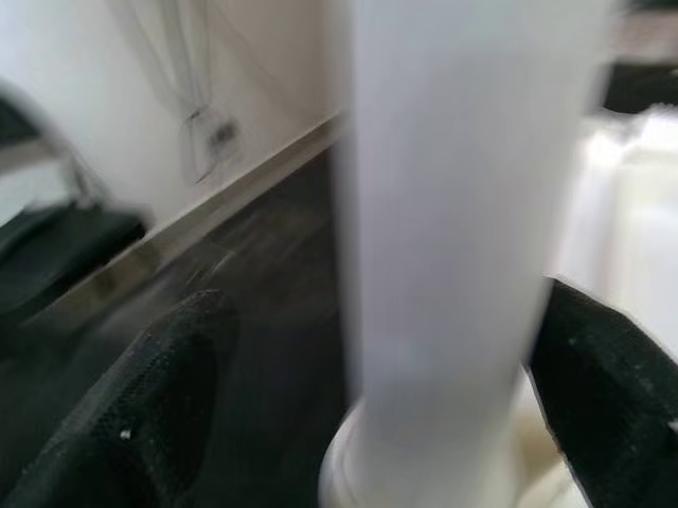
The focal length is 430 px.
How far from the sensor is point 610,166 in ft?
0.761

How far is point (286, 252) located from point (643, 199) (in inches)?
7.41

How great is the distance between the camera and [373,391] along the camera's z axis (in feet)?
0.273

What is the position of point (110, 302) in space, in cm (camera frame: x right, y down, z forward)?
(-11.8, 2.6, 22.3)

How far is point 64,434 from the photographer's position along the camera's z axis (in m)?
0.059

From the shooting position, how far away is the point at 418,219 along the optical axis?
0.061m

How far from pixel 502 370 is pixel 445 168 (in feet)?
0.117

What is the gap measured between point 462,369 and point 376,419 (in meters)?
0.022

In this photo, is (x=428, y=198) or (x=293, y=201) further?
(x=293, y=201)

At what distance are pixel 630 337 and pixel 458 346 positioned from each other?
27 mm

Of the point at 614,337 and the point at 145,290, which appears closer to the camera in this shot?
the point at 614,337

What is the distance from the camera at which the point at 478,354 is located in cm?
6.9

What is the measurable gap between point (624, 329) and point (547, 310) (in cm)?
1.2

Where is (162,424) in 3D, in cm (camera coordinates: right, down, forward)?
(-2.7, 2.6, 6.5)

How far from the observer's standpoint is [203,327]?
0.080 metres

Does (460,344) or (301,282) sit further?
(301,282)

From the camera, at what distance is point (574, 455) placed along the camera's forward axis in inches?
2.73

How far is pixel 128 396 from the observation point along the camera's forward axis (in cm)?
6.2

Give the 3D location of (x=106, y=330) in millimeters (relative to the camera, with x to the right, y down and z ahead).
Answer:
(-112, 38, 206)

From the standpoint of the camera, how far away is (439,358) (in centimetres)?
7.0
